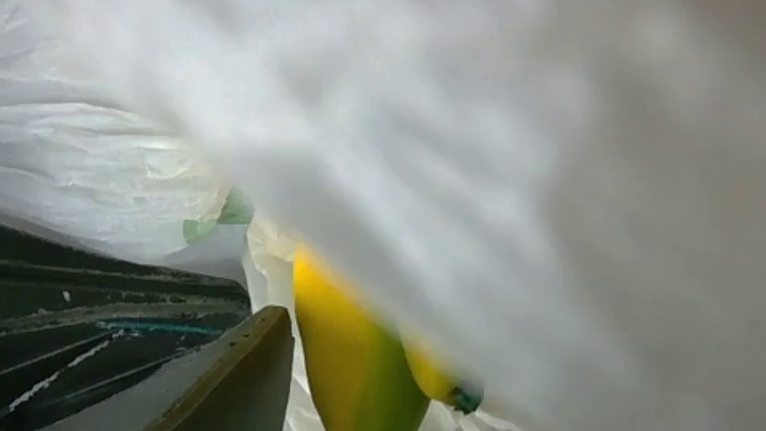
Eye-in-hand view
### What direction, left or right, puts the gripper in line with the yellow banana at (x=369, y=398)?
Left!

